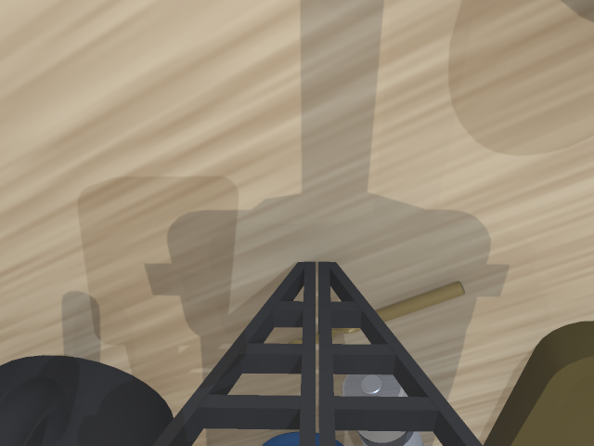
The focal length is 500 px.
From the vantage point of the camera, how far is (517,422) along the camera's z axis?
0.16m

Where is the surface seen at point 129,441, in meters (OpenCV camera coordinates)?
(-0.050, 0.065, 0.149)

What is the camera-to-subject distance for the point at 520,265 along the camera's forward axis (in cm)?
12.8

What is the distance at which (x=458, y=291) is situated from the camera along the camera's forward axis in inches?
5.08

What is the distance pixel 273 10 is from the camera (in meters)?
0.09

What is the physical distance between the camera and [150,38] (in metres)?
0.10

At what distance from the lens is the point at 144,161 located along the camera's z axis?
0.11 m

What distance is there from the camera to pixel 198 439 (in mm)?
185

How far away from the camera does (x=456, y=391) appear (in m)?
0.16

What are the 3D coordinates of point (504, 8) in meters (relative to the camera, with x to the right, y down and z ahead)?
(0.037, -0.038, 0.090)

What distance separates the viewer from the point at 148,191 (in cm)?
11.7

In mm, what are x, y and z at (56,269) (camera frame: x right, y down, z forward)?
(-64, 12, 134)
